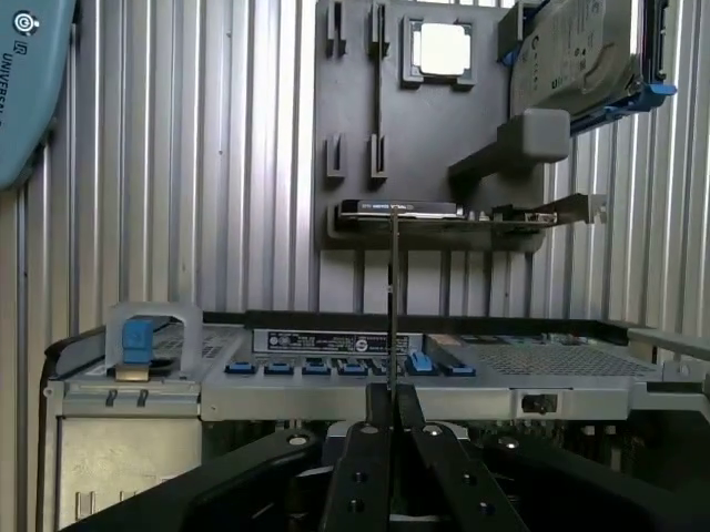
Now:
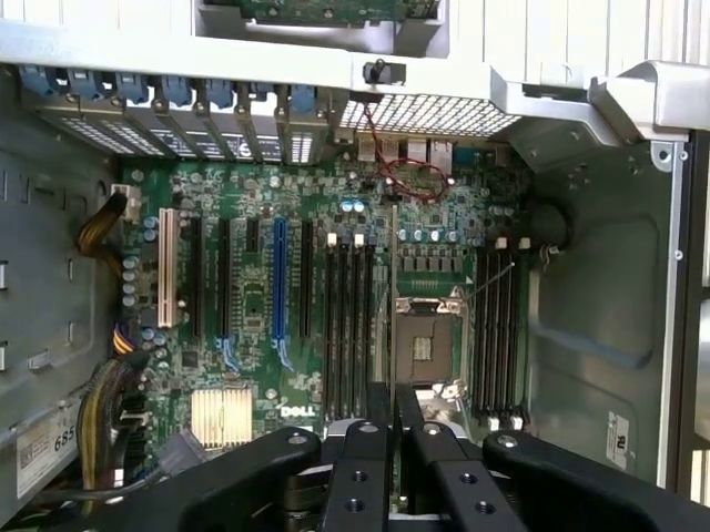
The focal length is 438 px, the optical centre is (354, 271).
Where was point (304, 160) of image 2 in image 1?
hidden
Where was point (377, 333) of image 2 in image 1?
hidden
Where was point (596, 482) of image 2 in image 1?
on the gripper
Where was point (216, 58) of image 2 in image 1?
hidden
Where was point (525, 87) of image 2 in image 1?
[649, 384]
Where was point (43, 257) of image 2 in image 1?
hidden
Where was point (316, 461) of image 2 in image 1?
on the gripper
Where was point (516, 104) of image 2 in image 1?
[641, 401]
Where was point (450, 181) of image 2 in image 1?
hidden
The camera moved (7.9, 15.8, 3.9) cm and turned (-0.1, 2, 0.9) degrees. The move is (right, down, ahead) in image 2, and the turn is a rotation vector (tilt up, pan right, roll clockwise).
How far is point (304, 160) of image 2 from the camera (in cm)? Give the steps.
Same point in image 1: hidden, so can't triangulate
Estimated depth ≈ 32.0 cm
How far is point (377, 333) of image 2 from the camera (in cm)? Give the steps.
Same point in image 1: hidden, so can't triangulate
Estimated depth ≈ 35.2 cm
